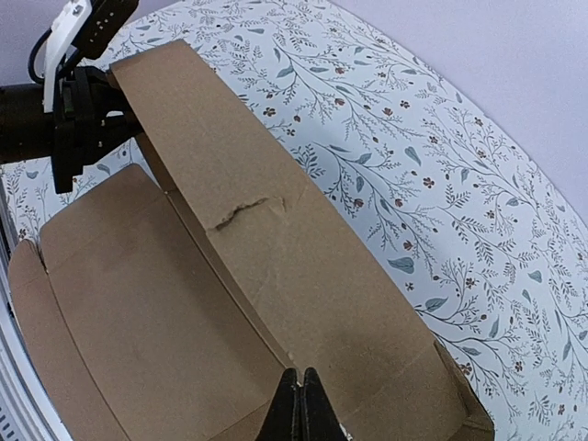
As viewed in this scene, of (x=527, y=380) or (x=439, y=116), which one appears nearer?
(x=527, y=380)

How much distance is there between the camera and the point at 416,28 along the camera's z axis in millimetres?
476

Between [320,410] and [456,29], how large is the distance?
576 mm

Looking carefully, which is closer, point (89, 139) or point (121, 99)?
point (89, 139)

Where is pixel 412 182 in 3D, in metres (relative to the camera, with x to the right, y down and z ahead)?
(0.154, -0.048, 0.391)

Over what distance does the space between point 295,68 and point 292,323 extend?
43.1 cm

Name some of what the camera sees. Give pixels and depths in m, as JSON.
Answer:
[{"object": "paper box", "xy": [276, 275], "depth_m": 0.138}]

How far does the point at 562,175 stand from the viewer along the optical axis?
40.9 centimetres

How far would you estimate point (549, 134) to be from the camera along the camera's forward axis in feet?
1.291

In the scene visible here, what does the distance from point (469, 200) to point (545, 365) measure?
0.264 metres

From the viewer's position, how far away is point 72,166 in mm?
175

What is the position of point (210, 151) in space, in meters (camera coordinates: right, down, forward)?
(-0.045, -0.036, 0.159)

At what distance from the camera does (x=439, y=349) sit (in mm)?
131

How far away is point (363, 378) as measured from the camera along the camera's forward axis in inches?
4.85

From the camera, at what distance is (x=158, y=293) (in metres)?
0.297

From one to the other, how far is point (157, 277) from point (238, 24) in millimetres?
465

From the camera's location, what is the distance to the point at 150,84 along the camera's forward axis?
0.567 feet

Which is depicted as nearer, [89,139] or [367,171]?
[89,139]
